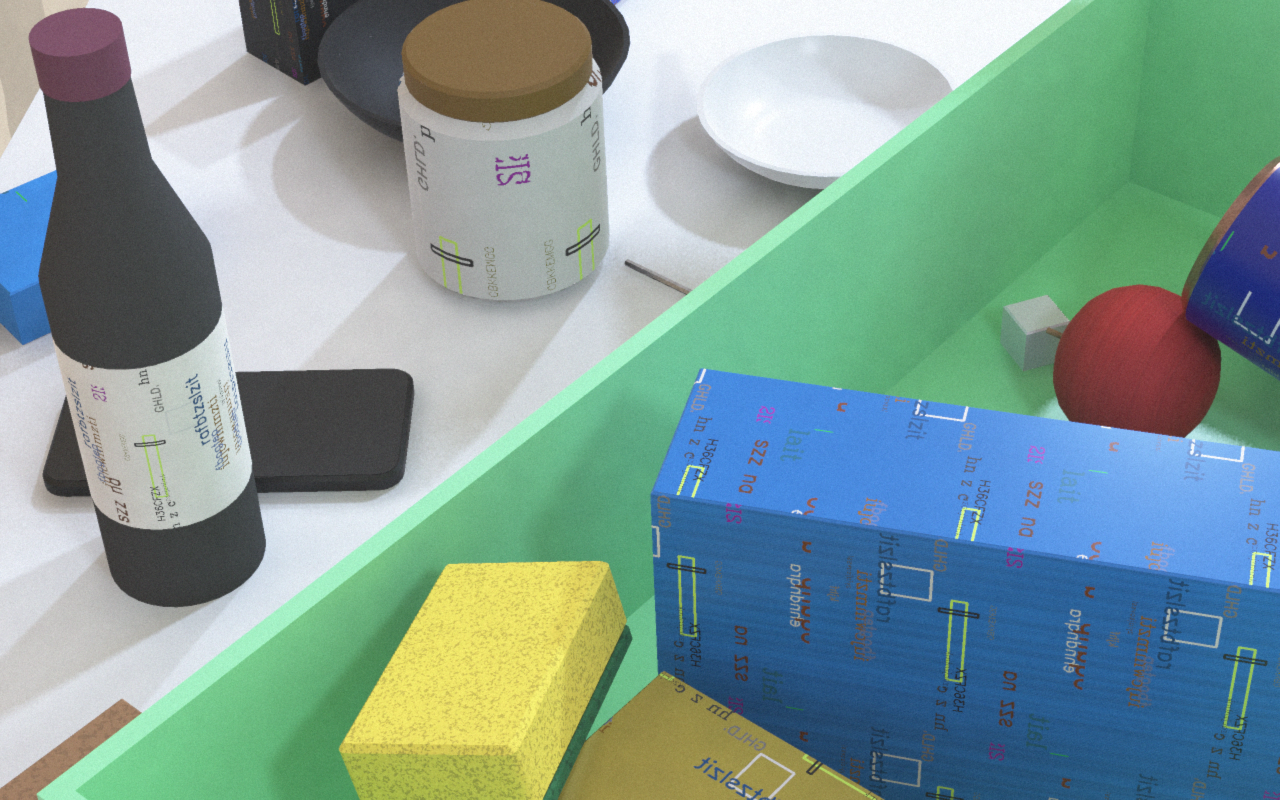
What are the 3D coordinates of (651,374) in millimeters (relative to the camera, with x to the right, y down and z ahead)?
(4, -9, 815)

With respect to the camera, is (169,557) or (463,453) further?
(463,453)

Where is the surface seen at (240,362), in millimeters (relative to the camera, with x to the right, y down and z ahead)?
(-168, -16, 999)

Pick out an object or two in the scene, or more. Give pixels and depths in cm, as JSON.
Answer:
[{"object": "cube", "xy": [1031, 331], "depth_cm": 95.9}, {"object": "jar", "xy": [505, 149], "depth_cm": 96.6}]

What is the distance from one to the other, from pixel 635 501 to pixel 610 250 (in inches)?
9.19

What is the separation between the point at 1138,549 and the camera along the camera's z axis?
2.189 feet

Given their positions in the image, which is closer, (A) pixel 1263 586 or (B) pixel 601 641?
(A) pixel 1263 586

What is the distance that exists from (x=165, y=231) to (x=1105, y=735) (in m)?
0.350

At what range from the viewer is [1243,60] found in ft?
3.271

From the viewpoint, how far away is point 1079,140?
1013 millimetres

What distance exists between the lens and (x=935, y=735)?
726mm

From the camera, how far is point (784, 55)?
3.717 feet

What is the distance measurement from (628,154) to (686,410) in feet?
1.332

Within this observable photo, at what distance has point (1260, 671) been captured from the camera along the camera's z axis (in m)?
0.674

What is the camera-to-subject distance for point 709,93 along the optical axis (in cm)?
110.3

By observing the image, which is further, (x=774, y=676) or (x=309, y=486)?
(x=309, y=486)

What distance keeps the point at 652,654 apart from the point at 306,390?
20.5 centimetres

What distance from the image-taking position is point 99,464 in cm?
84.9
